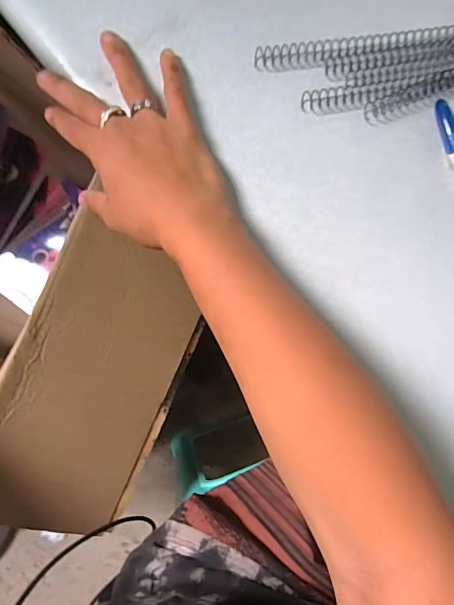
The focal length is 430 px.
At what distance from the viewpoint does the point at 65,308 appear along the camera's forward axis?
17.39 inches

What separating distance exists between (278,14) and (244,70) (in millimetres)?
47

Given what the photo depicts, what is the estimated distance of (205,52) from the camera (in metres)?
0.332

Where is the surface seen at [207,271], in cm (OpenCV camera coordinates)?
(-1.0, -1.6, 25.0)

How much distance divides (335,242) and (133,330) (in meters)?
0.263

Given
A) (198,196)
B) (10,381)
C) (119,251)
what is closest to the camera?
(198,196)

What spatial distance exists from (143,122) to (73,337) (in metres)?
0.236

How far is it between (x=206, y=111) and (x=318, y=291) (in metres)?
0.150

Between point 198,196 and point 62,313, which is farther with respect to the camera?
point 62,313

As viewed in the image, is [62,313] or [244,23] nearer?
[244,23]

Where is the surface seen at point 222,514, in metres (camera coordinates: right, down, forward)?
(-0.004, 0.202, 0.382)

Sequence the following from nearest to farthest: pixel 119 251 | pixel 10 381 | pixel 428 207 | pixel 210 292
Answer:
pixel 210 292, pixel 428 207, pixel 10 381, pixel 119 251

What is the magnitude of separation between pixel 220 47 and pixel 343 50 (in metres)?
0.089

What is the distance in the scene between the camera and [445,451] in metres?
0.277

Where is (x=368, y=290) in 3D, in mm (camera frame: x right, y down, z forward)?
(101, -7, 301)

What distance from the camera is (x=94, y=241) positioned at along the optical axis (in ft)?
1.475

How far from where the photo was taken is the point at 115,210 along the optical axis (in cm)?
29.8

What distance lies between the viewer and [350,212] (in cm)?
31.0

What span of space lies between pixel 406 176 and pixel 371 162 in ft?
0.089

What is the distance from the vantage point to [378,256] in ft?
1.001

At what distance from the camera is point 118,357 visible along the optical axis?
0.478m

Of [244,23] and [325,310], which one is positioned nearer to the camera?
[325,310]

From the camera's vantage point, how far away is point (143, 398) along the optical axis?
49.6cm
